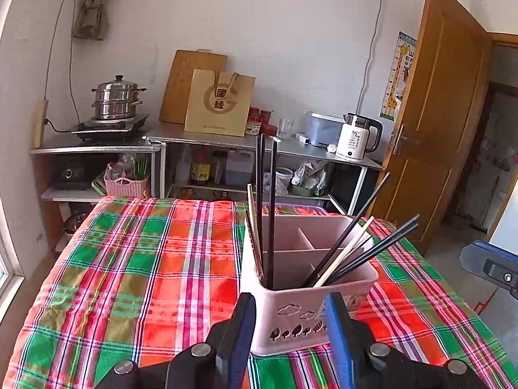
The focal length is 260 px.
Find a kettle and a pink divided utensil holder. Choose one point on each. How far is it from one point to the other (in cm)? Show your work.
Kettle: pixel (353, 137), depth ≈ 122.5 cm
Pink divided utensil holder: pixel (289, 321), depth ≈ 27.9 cm
Offset in the image plane ≈ 64.2 cm
Depth offset = 122.5 - 27.9 = 94.6 cm
Total distance = sqrt(offset in the image plane^2 + depth offset^2) = sqrt(64.2^2 + 94.6^2) = 114.3 cm
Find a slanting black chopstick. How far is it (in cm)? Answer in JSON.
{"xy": [311, 278], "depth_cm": 29.1}
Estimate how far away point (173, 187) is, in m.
1.382
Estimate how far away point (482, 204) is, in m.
3.253
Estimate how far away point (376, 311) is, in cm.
39.9
